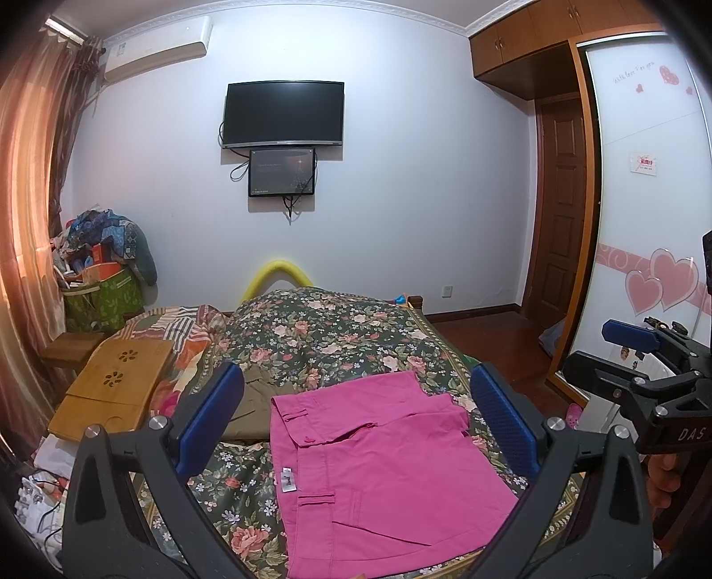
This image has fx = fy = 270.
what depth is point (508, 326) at 206.4 centimeters
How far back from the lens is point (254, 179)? 142.3 centimeters
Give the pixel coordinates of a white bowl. Not in the image
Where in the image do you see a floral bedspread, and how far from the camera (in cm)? (338, 339), 76.9 centimeters
